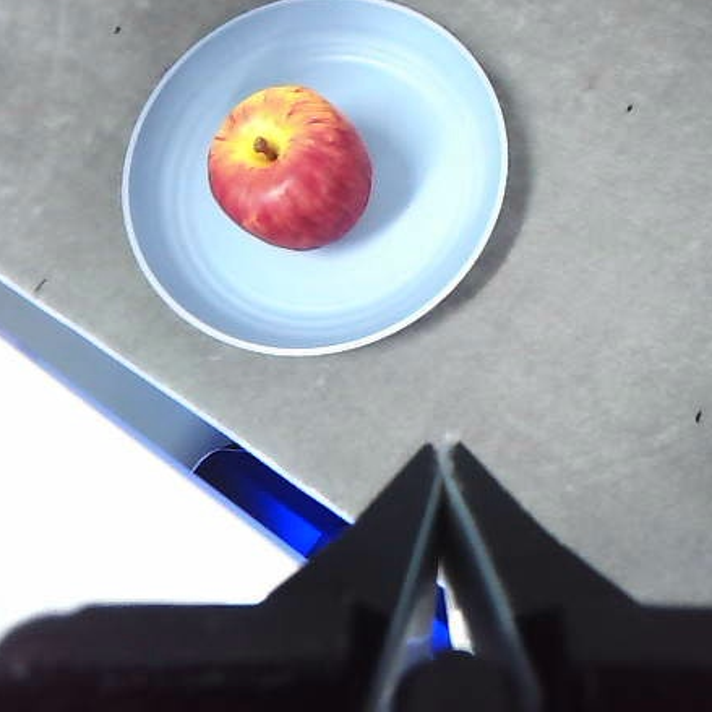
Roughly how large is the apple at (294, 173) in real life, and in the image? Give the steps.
True size ~ 7.5 cm
Opposite edges: (231, 110), (349, 228)
Size in pixels = sqrt((349 - 231)**2 + (228 - 110)**2) = 167 px
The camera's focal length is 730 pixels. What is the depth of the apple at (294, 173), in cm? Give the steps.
Distance from the camera = focal length * true size / size in pixels = 730 * 7.5 / 167 = 32.8 cm
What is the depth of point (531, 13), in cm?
40.6
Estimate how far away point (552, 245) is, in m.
0.372
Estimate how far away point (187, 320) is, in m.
0.352
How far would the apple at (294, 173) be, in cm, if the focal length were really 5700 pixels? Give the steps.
Distance from the camera = focal length * true size / size in pixels = 5700 * 7.5 / 167 = 256.0 cm
